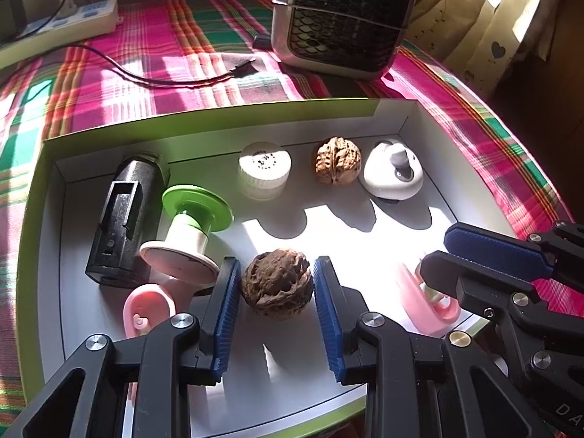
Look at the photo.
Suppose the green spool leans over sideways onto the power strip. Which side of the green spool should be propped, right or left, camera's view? Left
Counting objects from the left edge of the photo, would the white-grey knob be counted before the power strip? No
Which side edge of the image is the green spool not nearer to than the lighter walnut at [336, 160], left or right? Right
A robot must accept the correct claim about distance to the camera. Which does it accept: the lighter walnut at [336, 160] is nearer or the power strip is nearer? The lighter walnut is nearer
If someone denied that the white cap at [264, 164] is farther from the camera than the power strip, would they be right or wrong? Right
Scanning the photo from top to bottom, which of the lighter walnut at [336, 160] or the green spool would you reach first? The lighter walnut
